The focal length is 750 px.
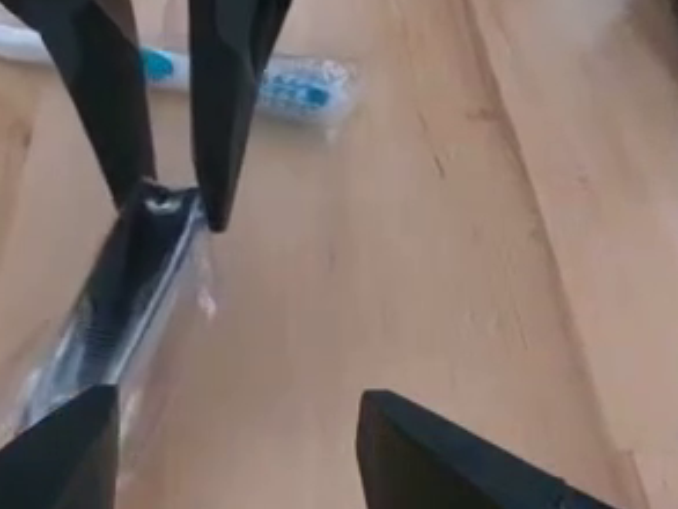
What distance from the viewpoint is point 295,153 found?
0.928ft

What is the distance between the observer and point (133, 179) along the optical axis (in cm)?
15.7

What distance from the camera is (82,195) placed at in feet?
0.84

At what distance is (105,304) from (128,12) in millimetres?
77

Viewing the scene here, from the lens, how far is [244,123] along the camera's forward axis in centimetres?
16.2

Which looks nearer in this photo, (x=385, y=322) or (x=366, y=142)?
(x=385, y=322)

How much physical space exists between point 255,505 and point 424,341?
7.4cm

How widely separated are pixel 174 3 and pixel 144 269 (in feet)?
0.75

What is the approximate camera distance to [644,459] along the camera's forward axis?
0.728 ft

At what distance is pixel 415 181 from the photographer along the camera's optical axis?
28.1 cm

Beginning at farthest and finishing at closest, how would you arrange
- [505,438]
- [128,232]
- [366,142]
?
1. [366,142]
2. [505,438]
3. [128,232]

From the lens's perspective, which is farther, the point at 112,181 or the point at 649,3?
the point at 649,3

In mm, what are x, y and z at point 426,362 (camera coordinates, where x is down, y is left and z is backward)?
(32, -25, -232)

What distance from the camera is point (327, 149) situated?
28.7 centimetres

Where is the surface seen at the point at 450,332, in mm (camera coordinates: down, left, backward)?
(24, -32, -241)

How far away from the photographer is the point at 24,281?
9.08 inches

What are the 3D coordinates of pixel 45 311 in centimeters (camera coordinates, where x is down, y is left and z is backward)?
(1.8, 9.2, -22.4)

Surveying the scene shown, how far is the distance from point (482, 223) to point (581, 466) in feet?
0.29

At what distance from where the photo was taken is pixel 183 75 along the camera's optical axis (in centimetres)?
29.5

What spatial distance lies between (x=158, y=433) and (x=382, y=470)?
12.1 cm

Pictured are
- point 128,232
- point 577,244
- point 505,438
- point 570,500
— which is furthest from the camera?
point 577,244

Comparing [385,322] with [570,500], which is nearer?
[570,500]

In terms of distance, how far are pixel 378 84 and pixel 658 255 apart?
0.12m
